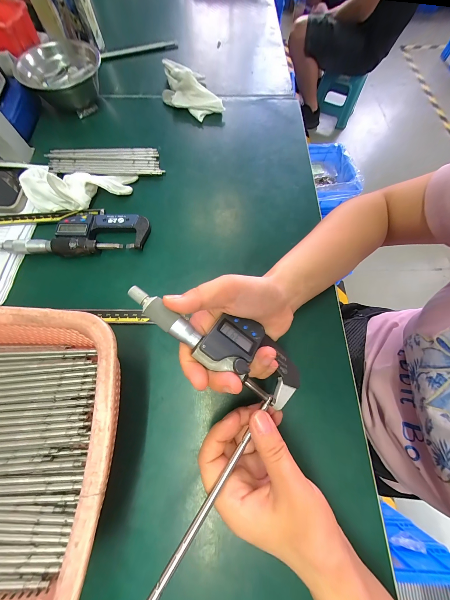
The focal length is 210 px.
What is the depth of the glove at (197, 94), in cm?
37.2
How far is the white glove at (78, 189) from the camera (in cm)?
28.7
